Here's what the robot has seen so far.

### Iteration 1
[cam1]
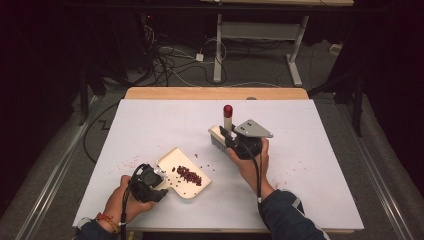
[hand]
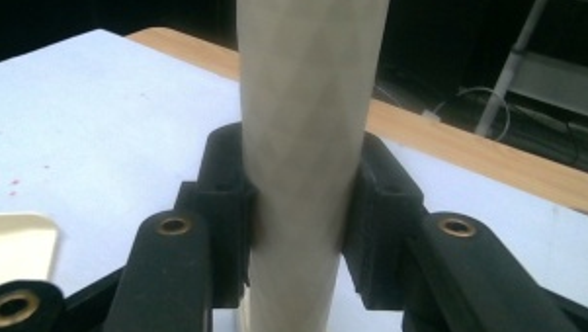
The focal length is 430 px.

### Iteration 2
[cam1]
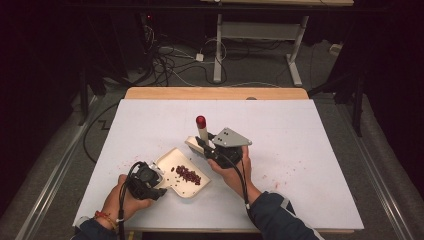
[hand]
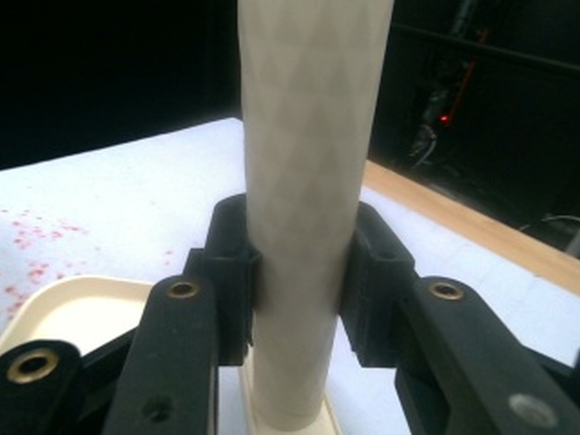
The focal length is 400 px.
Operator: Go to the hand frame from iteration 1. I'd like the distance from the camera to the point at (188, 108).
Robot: 15.2 inches
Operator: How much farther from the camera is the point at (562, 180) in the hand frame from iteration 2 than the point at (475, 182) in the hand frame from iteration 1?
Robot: 43.5 inches

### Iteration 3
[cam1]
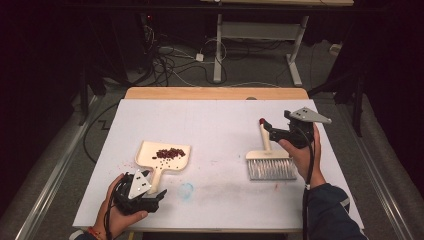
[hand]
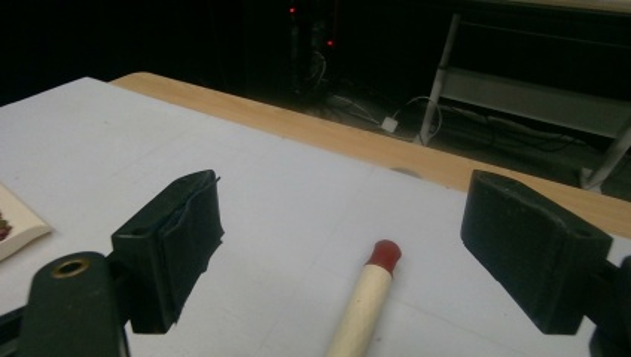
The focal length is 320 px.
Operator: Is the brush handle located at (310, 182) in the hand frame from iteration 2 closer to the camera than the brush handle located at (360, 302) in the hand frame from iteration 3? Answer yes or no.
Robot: yes
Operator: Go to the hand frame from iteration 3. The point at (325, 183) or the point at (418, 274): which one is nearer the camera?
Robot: the point at (418, 274)
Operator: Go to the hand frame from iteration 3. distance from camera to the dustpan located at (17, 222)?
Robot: 11.2 inches
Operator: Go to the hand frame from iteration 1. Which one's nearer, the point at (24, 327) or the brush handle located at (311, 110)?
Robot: the point at (24, 327)
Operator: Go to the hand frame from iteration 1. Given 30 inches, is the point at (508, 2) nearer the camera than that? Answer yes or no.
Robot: no
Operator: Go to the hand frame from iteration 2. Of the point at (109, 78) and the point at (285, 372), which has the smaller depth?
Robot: the point at (285, 372)
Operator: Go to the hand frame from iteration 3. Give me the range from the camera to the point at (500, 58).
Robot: 51.7 inches
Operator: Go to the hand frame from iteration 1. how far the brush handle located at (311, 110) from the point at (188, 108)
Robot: 13.1 inches
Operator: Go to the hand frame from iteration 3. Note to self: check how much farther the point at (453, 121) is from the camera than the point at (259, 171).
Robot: 56.8 inches
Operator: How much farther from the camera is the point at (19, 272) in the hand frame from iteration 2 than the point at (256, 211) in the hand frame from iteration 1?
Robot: 6.5 inches
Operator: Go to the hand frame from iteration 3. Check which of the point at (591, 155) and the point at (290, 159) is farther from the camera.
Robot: the point at (591, 155)
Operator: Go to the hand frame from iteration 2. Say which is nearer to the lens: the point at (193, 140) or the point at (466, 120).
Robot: the point at (193, 140)
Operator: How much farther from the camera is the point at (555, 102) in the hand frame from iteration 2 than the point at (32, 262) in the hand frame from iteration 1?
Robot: 46.8 inches
